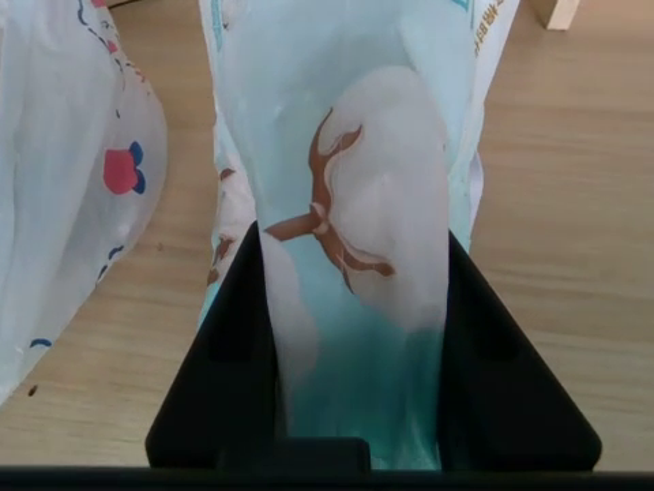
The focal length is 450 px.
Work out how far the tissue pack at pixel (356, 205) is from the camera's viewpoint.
7.8 centimeters

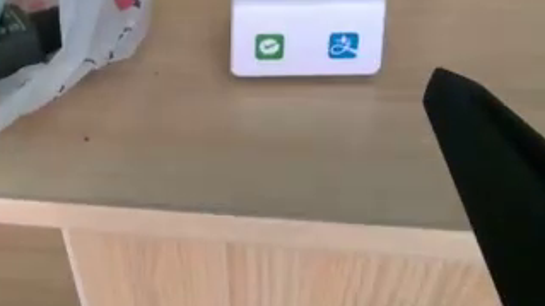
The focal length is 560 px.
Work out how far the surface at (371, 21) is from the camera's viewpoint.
35.7 centimeters

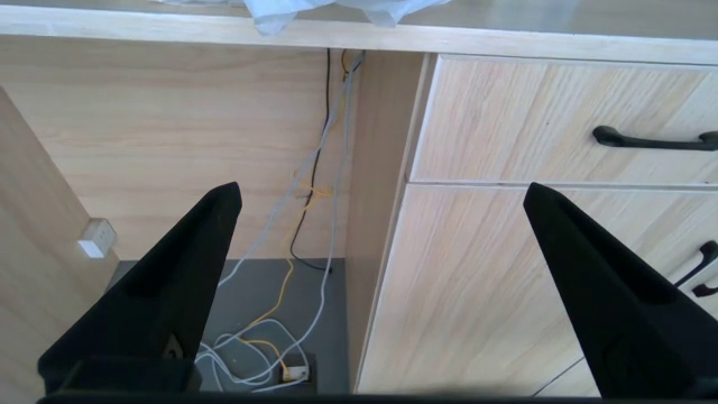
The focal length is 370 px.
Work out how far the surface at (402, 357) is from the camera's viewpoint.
68.0 centimeters

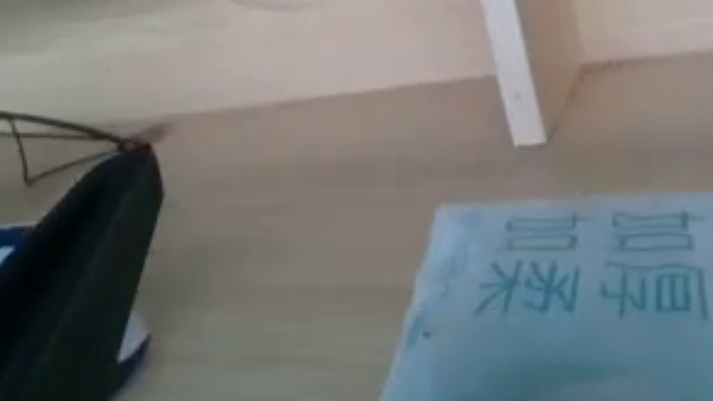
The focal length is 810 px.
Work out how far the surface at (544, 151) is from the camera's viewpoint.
39.6 centimeters

